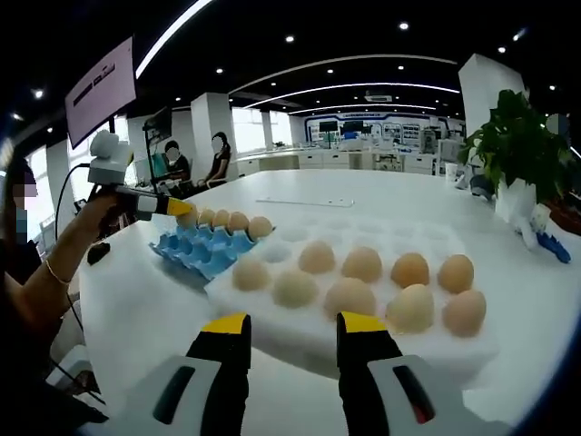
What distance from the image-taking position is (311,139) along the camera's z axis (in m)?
6.213

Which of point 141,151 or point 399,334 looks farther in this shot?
point 141,151

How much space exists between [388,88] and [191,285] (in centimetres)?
666.1

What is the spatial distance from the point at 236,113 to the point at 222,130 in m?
1.541

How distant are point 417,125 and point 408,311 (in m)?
7.419

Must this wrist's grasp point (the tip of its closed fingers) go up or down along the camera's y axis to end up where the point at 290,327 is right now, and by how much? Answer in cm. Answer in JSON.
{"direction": "down", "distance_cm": 2.6}

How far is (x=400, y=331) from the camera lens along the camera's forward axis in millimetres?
112

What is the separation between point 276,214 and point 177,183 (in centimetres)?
221.8

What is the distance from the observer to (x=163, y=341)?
5.77 inches

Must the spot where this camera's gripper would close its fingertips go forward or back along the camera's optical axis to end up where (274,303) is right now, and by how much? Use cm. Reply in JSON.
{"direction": "forward", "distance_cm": 3.3}

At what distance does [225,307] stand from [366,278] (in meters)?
0.142

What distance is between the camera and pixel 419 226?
259 millimetres

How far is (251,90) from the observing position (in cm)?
433.0

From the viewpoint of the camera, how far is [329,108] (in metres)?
5.784

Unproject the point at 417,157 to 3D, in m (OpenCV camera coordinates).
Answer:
(1.650, -0.908, 2.059)

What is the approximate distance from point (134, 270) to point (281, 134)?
6513 mm

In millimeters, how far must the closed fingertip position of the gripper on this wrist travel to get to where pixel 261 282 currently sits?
71

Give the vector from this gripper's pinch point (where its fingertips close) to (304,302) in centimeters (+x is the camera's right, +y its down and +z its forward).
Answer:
(-0.2, 1.1, 2.9)

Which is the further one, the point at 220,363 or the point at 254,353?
the point at 254,353

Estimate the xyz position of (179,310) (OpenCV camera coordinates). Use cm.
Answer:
(-14.5, 10.7, 19.4)

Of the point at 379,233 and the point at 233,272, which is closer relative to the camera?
the point at 233,272

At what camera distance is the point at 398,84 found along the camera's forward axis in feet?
11.152

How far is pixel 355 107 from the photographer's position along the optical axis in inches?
218.76

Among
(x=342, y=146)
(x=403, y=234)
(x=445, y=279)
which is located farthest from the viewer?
(x=342, y=146)

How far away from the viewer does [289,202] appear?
548 mm

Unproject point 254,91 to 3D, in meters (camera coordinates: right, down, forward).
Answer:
(-1.116, -3.842, 4.424)

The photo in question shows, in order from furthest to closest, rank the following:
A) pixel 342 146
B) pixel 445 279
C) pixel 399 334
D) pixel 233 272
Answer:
pixel 342 146, pixel 233 272, pixel 445 279, pixel 399 334
